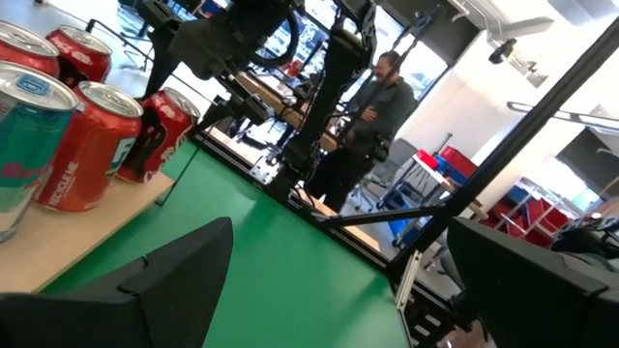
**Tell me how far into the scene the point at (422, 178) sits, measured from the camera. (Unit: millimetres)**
4539 millimetres

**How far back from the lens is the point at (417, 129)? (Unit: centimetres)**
477.7 centimetres

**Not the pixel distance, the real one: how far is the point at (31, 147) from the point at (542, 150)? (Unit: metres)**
5.157 metres

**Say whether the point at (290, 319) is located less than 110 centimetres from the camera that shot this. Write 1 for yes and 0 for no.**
1

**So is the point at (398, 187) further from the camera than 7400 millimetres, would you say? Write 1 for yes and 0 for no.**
0

